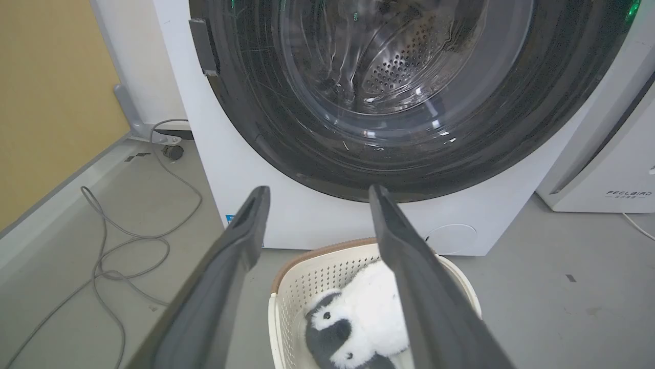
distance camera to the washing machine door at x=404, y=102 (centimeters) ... 40.6
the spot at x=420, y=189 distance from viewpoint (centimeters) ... 40.0
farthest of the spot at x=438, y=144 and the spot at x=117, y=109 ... spot at x=117, y=109
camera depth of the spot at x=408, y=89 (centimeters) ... 39.7
